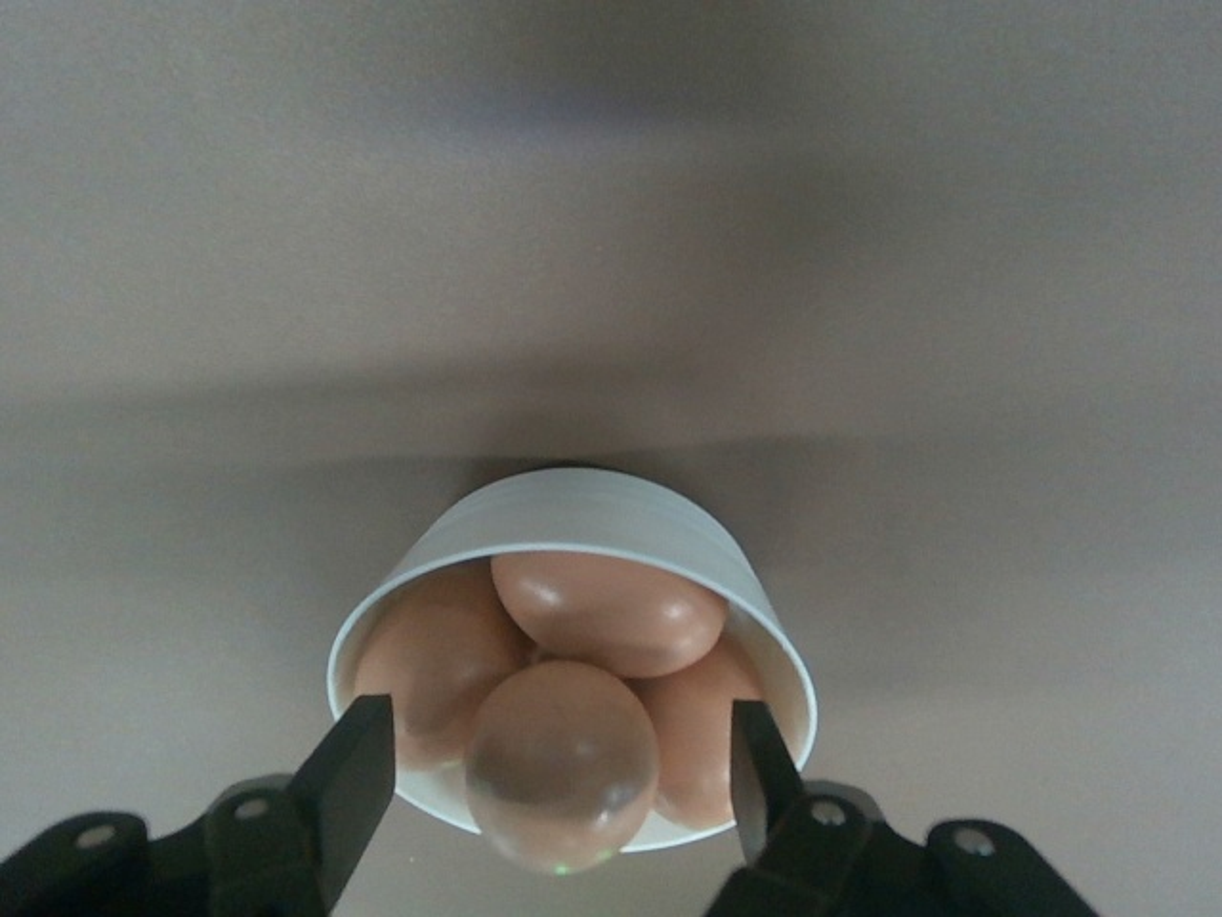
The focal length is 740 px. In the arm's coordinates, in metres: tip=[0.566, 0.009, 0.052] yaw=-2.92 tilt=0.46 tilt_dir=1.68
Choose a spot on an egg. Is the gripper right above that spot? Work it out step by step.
Egg: pixel (564, 761)
Spot straight below the gripper: (567, 730)
Offset right in the picture ≈ 0.001 m
Offset up in the picture ≈ 0.010 m, ignoring height (the point only appears below the landing spot because of the viewpoint)
Picture right, in the arm's axes = (cos(yaw), sin(yaw)) = (cos(-2.92), sin(-2.92)) = (-0.976, -0.220)
Picture up, in the arm's axes = (-sin(yaw), cos(yaw)) = (0.220, -0.976)
Move = offset right × picture right + offset up × picture up = 0.001 × (-0.976, -0.220) + 0.010 × (0.220, -0.976) = (0.001, -0.010) m
New position = tip + move = (0.566, 0.009) + (0.001, -0.010) = (0.567, -0.001) m
Distance to move = √(0.001² + (-0.010)²) = 0.010 m
Lined up (within 0.02 m)? 0.010 < 0.02, so yes
